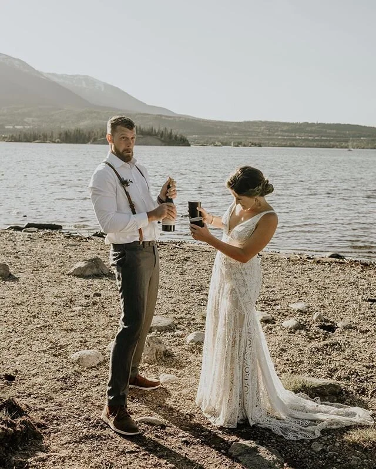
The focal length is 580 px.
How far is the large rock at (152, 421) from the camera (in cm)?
516.8
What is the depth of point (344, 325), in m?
8.270
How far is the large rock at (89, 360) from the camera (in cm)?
657.4
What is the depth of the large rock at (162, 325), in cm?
796.5
